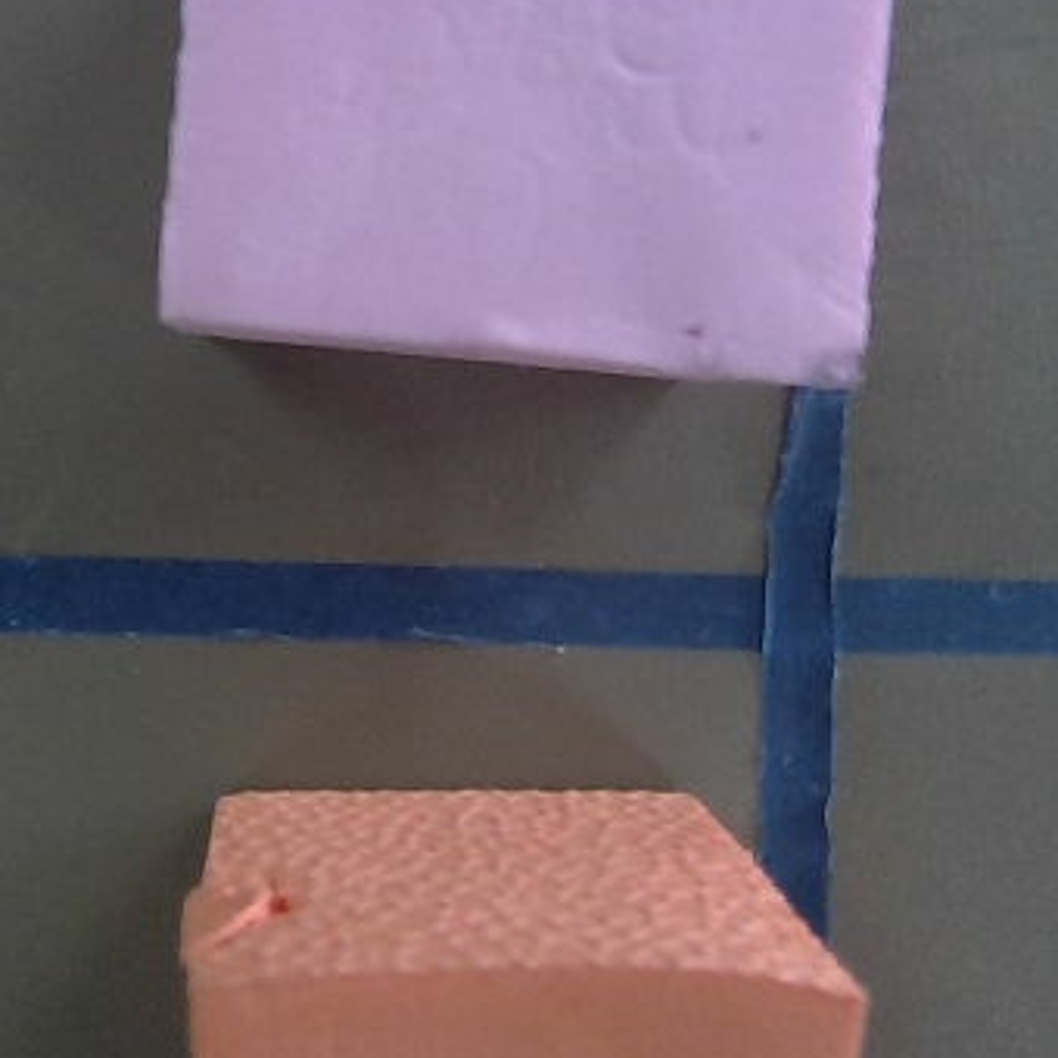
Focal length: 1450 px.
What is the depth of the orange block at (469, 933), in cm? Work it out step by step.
Real size ≈ 5.9 cm
Endpoints: (182, 933), (816, 933)
Apparent size = 816 - 182 = 634 px
Distance from the camera = focal length × real size / apparent size = 1450 × 5.9 / 634 = 13.5 cm
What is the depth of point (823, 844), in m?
0.185
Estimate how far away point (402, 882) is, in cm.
14.5
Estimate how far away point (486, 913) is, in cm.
13.7
